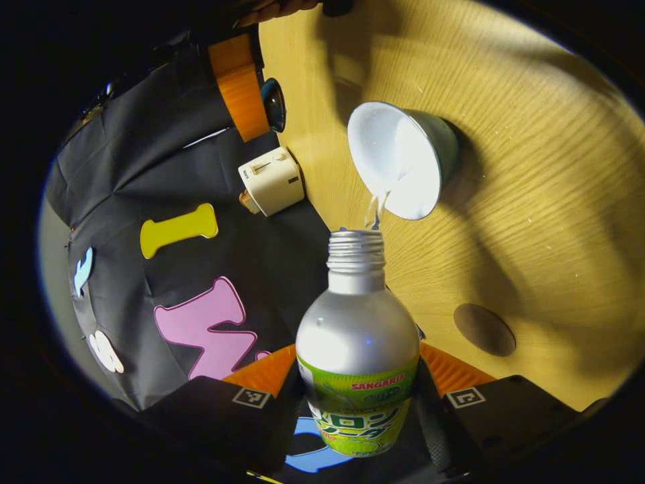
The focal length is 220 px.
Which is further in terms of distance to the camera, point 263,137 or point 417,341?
point 263,137

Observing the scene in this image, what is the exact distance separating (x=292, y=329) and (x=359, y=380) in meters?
0.464

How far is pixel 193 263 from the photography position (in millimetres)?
544

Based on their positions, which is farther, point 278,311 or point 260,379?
point 278,311

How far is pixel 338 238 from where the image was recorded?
95 mm

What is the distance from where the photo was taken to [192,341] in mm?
441

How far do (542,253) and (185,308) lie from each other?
0.691 m

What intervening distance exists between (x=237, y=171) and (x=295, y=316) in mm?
522

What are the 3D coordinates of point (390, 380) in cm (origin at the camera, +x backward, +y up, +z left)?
(-7.2, -6.9, -2.7)

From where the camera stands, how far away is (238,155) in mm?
612

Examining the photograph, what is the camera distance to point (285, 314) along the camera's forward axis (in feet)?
1.658

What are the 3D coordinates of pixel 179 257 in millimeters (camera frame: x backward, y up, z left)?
(-549, -49, 440)

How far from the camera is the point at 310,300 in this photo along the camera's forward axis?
0.528 m

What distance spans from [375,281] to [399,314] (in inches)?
0.85

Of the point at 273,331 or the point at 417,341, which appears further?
the point at 273,331

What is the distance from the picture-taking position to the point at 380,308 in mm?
87

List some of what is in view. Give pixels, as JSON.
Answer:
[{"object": "round brown coaster", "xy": [484, 329]}, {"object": "open teacup", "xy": [400, 158]}, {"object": "silver water bottle", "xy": [355, 316]}]

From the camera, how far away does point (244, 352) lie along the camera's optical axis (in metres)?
0.438
